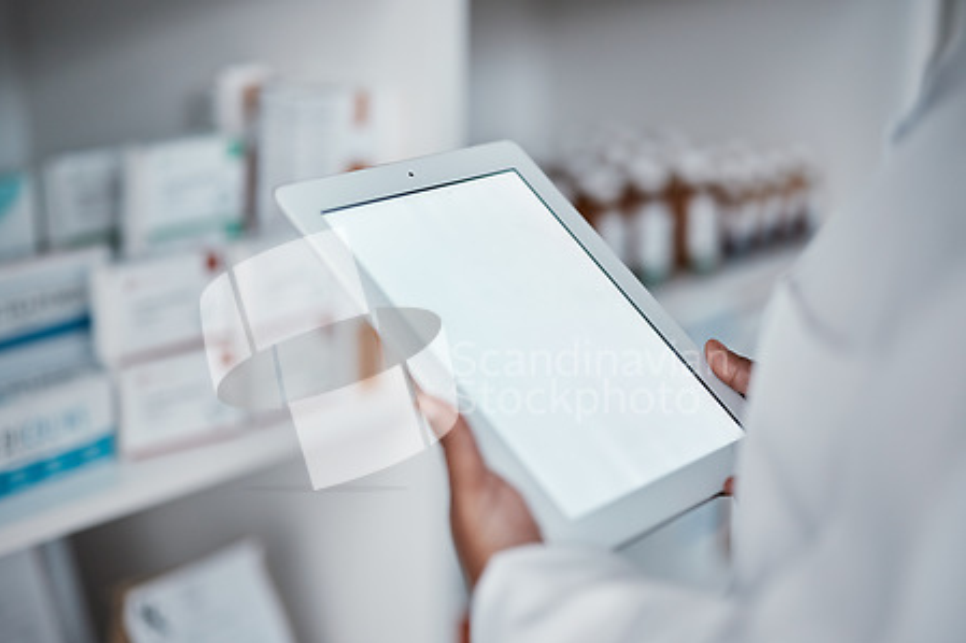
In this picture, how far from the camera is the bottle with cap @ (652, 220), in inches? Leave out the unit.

49.0

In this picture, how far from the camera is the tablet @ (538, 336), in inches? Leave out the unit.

26.3

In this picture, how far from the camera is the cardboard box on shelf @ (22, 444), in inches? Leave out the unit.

32.8

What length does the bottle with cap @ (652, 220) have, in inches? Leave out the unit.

4.4

